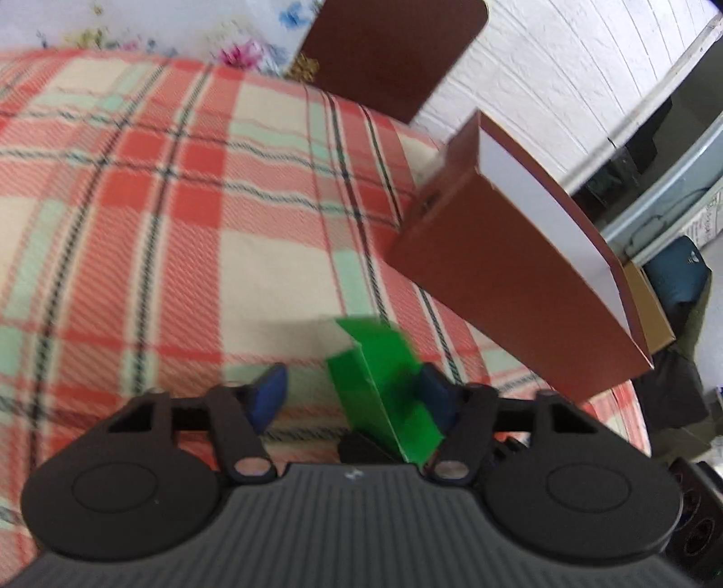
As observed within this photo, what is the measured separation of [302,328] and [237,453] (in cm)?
11.8

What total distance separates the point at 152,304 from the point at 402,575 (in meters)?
0.149

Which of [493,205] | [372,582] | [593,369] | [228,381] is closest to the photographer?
[372,582]

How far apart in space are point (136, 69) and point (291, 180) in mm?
203

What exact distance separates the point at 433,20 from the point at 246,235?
36.2cm

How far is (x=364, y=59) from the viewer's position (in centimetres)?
34.2

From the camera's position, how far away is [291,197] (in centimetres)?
23.1

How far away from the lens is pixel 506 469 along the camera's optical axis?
5.7cm

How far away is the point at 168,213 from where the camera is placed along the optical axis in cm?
17.0

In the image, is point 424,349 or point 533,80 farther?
point 533,80

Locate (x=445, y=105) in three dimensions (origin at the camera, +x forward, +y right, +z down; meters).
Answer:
(0.446, 0.144, -0.292)

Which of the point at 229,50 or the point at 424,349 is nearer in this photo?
the point at 424,349

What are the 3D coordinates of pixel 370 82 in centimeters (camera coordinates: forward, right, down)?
(37.3, 2.4, -27.4)

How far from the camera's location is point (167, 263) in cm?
15.5

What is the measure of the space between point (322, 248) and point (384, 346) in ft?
0.317

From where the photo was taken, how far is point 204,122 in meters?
0.224

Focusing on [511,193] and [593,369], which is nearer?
[593,369]

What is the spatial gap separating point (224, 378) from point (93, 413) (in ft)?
0.206

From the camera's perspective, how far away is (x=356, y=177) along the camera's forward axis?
28.5 centimetres

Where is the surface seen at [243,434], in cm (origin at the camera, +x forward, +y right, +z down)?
(6.9, -2.5, 3.2)

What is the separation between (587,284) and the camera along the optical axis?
196mm

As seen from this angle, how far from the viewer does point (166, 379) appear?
0.126 meters

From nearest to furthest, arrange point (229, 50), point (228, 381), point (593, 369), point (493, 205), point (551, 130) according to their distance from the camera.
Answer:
point (228, 381) → point (493, 205) → point (593, 369) → point (229, 50) → point (551, 130)
